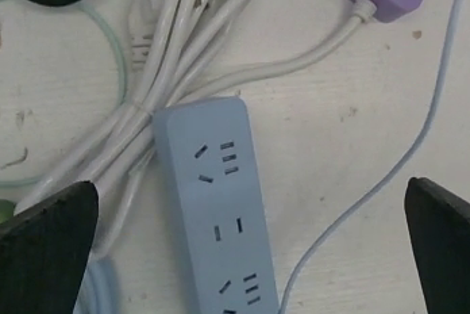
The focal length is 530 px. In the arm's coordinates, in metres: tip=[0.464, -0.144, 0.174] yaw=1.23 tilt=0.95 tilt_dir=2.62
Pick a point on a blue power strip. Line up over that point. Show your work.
Blue power strip: at (205, 149)
Where the gripper would land: (204, 168)
Error right in the image ≈ 0.001 m
Error up in the image ≈ 0.010 m
Image right, in the arm's axes = (cos(yaw), sin(yaw)) = (cos(1.23), sin(1.23)) = (0.334, 0.942)
Image up, in the arm's axes = (-sin(yaw), cos(yaw)) = (-0.942, 0.334)
Move = error right × image right + error up × image up = 0.001 × (0.334, 0.942) + 0.010 × (-0.942, 0.334) = (-0.009, 0.004) m
Target = tip + move = (0.464, -0.144) + (-0.009, 0.004) = (0.455, -0.140) m
Distance to move = √((-0.009)² + 0.004²) = 0.010 m
Lined up to begin with (within 0.02 m)? 0.010 < 0.02, so yes
